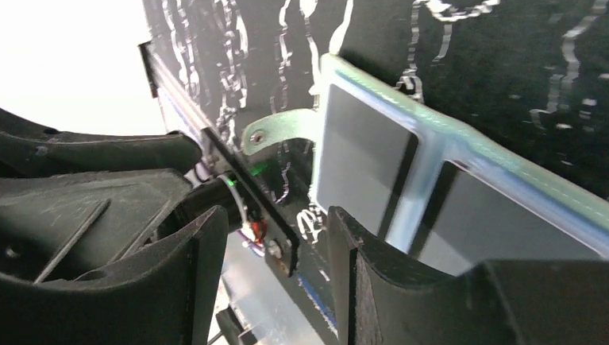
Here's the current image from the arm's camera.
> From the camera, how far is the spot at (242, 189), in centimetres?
35.9 centimetres
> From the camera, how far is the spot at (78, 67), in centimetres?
48.5 centimetres
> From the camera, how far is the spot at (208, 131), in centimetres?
40.6 centimetres
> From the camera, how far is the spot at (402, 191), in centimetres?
15.7 centimetres
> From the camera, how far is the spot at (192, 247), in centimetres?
9.4 centimetres
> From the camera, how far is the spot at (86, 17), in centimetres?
44.9 centimetres
